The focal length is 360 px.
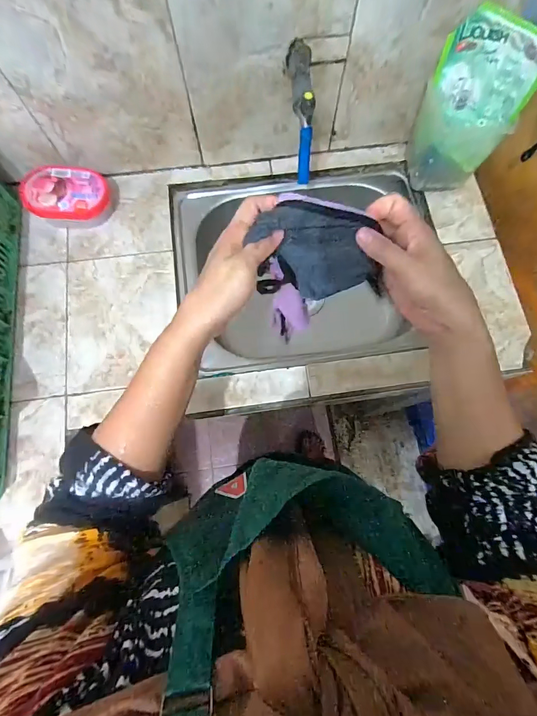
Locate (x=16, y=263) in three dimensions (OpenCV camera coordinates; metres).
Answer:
(-0.457, -0.171, 0.646)

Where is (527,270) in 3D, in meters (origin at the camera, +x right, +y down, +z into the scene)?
(0.563, -0.190, 0.776)

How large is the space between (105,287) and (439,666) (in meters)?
0.661

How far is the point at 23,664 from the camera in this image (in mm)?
196

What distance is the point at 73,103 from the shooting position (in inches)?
21.95

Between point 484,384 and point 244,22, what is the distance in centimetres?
55.0

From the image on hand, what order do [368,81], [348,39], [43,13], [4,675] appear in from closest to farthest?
[4,675], [43,13], [348,39], [368,81]

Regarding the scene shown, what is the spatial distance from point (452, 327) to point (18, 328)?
0.669 meters

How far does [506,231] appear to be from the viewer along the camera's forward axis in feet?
2.488

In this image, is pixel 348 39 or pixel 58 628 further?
pixel 348 39

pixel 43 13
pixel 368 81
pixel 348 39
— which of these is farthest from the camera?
pixel 368 81

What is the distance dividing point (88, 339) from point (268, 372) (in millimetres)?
315

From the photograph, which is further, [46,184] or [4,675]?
[46,184]

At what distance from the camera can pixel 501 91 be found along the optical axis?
1.800 feet

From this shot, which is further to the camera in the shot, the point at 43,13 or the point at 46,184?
the point at 46,184

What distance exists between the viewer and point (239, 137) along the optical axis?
2.124ft

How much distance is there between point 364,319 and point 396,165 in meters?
0.403

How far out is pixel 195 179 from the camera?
0.700 metres

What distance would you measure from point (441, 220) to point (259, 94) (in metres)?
0.400

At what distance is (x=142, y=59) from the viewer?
51.3 centimetres

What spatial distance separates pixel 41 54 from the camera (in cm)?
48.9

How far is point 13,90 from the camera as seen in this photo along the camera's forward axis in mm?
528

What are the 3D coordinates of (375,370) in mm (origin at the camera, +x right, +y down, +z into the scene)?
(176, 21, 584)
